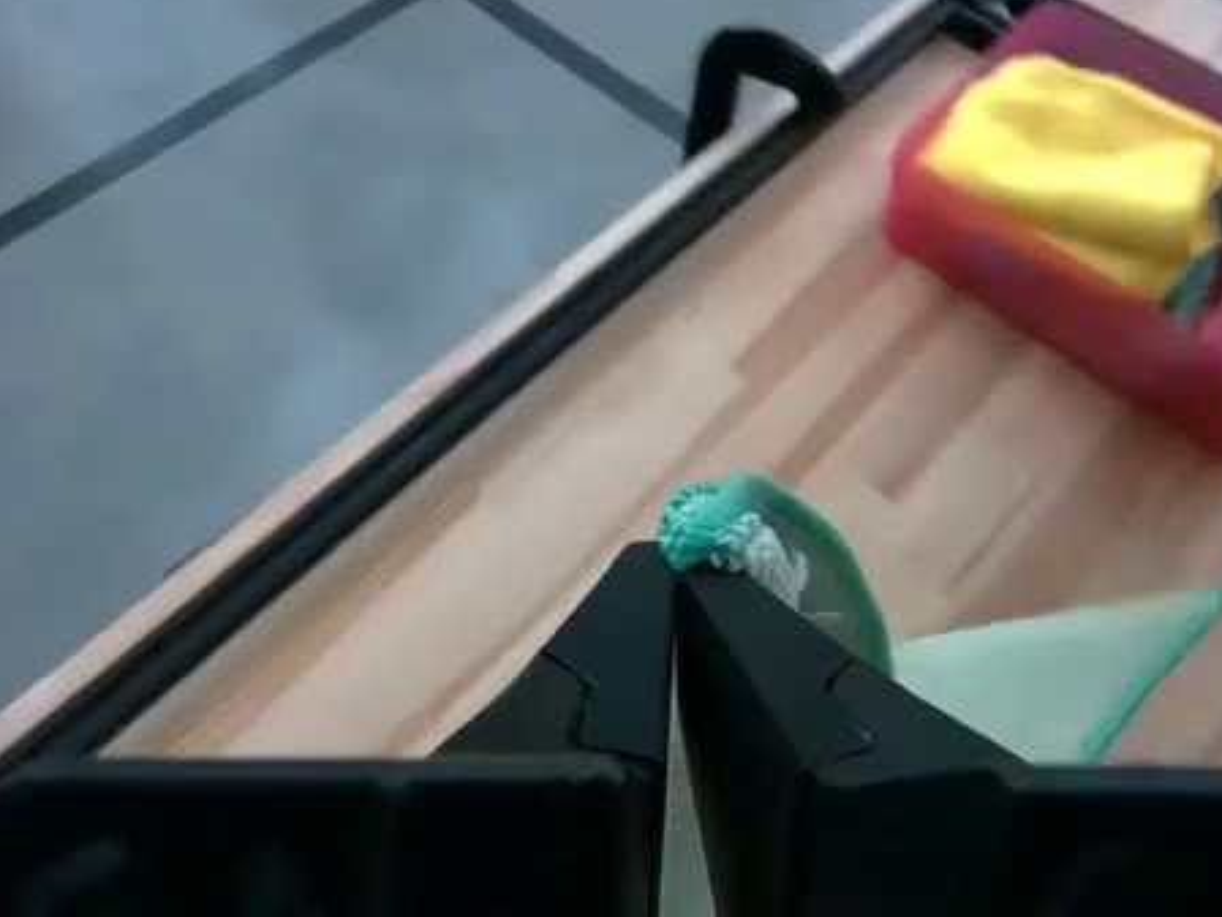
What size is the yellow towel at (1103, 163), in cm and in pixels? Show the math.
Actual span ≈ 14.3 cm
Opposite edges: (973, 85), (1215, 231)
Span in the image = sqrt((1215 - 973)^2 + (231 - 85)^2) = 283 px
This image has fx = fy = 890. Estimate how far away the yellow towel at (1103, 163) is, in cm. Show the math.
Distance = focal length * actual span / span in the image = 890 * 14.3 / 283 = 45.0 cm
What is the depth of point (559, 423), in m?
0.461
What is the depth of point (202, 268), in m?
1.595
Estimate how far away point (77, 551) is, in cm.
134.3
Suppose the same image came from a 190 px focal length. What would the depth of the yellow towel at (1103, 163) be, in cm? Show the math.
Distance = focal length * actual span / span in the image = 190 * 14.3 / 283 = 9.6 cm
